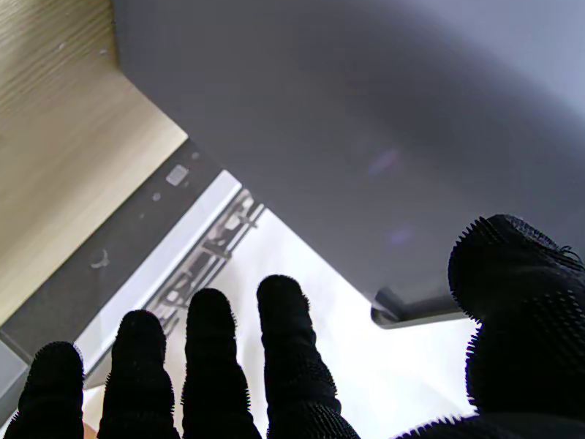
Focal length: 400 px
* **distance the bin wall at 404,102 to the spot at pixel 120,215:** 38.5 centimeters
* **the spot at pixel 512,87 → the spot at pixel 248,206 length:** 37.7 centimeters
* **the spot at pixel 248,206 distance from viewpoint:** 49.4 centimeters
